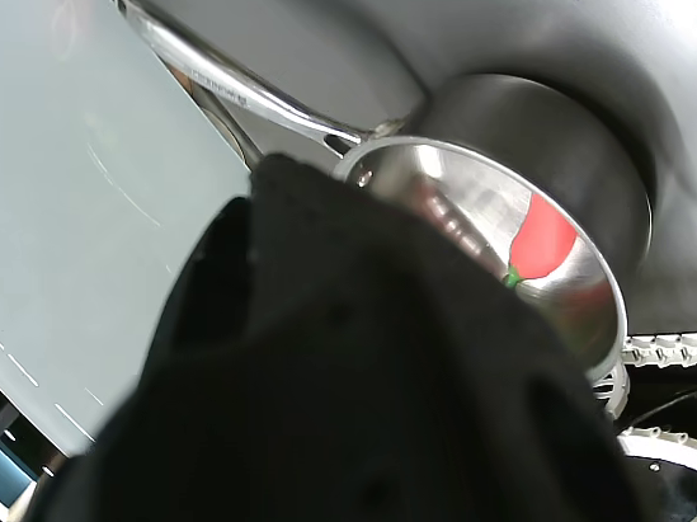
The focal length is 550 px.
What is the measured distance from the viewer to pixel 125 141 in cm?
55.7

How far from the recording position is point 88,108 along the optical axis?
531 millimetres

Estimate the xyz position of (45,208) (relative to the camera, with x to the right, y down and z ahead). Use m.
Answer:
(-0.321, -0.055, 0.509)

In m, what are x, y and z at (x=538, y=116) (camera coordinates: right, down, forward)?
(0.103, -0.077, 0.271)

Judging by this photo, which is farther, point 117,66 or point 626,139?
point 117,66

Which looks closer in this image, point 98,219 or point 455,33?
point 455,33

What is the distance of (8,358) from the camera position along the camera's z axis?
486 millimetres

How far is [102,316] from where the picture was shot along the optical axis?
21.16 inches

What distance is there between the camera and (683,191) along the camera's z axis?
0.950 ft

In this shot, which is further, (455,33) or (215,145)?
(215,145)

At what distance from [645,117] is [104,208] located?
51.6 centimetres

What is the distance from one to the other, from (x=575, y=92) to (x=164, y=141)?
0.449m

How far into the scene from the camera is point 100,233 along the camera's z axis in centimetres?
54.0

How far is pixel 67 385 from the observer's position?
51.8 centimetres

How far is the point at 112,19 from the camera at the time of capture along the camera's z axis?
0.522 metres

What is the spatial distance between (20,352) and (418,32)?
0.494m

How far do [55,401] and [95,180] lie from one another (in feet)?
0.812
